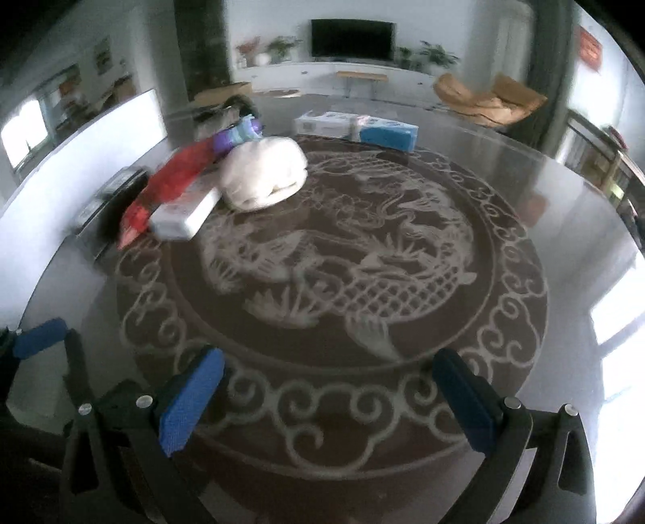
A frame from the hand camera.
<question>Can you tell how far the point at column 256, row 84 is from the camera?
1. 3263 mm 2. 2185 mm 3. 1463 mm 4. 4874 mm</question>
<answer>2</answer>
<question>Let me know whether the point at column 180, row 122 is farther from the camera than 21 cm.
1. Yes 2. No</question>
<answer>1</answer>
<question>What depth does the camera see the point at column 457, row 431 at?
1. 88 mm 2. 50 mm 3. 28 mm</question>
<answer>1</answer>
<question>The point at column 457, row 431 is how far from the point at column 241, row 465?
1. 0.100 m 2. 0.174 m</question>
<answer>1</answer>
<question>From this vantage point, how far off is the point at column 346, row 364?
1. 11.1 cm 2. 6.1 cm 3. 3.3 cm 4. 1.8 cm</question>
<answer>1</answer>
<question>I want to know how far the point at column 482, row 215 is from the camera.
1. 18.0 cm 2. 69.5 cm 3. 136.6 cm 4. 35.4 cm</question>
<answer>1</answer>
